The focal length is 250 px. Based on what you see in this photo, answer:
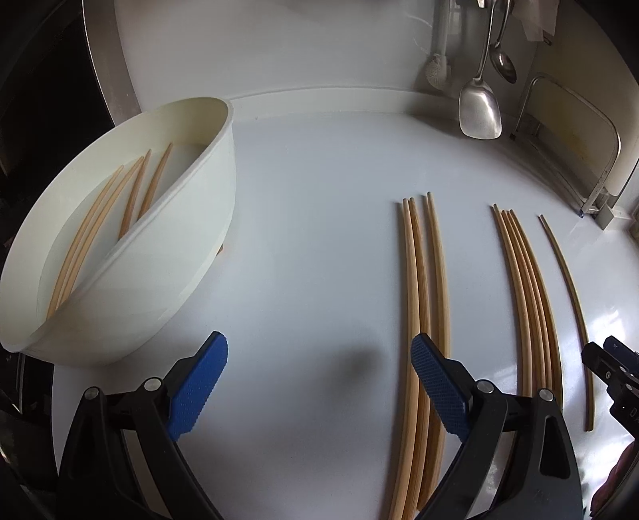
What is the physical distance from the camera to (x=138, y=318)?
102 millimetres

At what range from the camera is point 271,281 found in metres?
0.157

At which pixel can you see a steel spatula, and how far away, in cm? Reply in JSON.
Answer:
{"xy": [479, 107], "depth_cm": 23.7}

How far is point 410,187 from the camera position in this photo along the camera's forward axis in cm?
20.8

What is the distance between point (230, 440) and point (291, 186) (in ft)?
0.653

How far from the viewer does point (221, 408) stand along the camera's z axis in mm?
112

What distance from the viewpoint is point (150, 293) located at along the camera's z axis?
0.101m

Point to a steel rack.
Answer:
(575, 159)

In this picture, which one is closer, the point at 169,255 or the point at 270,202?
the point at 169,255

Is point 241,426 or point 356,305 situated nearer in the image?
point 241,426

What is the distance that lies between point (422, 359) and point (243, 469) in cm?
10.9

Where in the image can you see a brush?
(439, 67)

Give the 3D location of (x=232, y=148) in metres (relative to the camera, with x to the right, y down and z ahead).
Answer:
(-0.059, -0.080, 0.144)

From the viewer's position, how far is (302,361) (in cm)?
12.8

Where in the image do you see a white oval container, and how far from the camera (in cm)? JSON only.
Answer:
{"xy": [191, 239], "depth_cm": 11.6}

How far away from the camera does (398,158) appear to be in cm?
23.7

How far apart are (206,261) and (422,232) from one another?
0.513 ft

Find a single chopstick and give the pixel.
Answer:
(575,304)

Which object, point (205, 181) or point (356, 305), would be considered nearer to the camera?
point (205, 181)

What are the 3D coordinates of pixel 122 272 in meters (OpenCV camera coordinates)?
(-0.082, 0.002, 0.077)

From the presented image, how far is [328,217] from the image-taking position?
187 millimetres

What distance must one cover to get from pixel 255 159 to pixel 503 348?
0.282m
